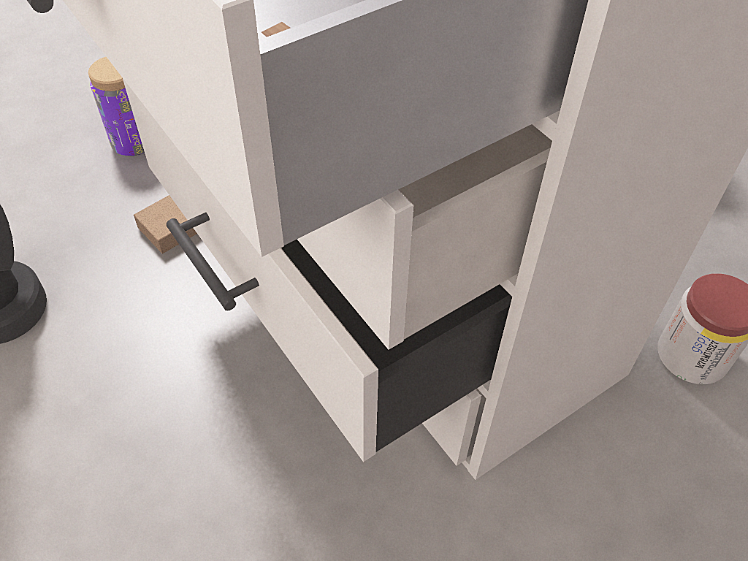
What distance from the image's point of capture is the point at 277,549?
72.4 centimetres

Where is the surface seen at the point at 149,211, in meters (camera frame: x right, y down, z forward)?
(-0.280, -0.086, 0.955)

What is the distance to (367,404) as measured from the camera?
53.9cm

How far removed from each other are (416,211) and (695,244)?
269 mm

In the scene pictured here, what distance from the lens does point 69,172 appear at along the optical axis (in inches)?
40.67

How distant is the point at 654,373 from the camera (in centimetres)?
84.9

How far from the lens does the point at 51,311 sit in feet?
2.924

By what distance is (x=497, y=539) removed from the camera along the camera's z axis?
0.732 metres

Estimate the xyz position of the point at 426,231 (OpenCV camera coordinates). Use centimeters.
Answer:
(2.9, -2.8, 43.2)

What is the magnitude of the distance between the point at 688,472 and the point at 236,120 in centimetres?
66.0

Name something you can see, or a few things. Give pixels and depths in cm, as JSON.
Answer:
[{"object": "jar", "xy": [115, 108], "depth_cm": 98.2}]

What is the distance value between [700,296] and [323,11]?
508 millimetres

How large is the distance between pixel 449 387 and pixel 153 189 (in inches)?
22.54

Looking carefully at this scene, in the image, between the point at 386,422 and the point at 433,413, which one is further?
the point at 433,413

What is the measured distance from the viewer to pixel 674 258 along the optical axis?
66.5 cm

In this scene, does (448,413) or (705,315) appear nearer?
(448,413)

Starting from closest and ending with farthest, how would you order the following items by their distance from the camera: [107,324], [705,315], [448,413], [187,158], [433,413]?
1. [187,158]
2. [433,413]
3. [448,413]
4. [705,315]
5. [107,324]

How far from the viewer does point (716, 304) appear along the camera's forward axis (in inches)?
30.54
